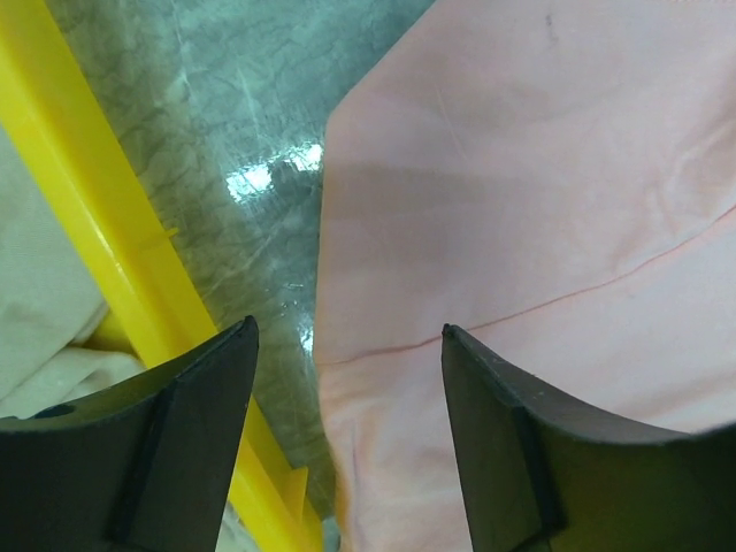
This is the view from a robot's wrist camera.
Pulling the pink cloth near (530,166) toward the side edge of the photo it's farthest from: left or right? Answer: left
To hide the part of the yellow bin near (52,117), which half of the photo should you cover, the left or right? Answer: left
